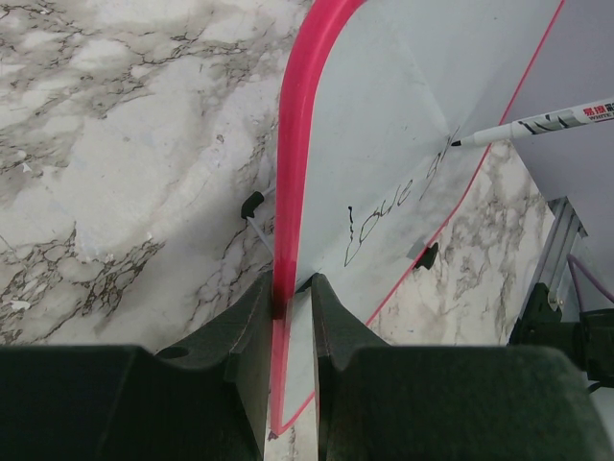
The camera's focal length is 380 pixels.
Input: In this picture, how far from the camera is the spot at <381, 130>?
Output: 0.127 m
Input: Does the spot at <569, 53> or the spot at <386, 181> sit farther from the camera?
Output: the spot at <569, 53>
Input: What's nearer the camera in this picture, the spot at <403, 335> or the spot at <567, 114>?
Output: the spot at <567, 114>
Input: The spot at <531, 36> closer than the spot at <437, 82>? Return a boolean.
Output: false
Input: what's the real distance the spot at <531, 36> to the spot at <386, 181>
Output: 0.199 m
